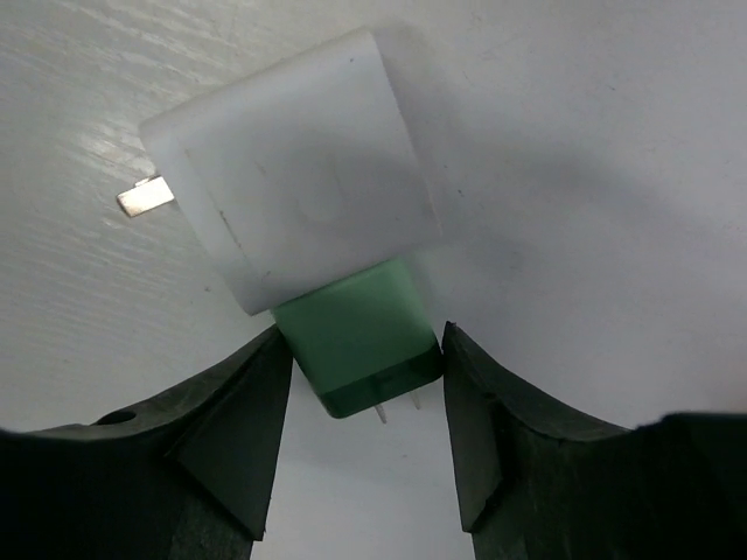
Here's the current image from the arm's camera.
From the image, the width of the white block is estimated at 5.4cm.
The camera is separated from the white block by 10.3cm.
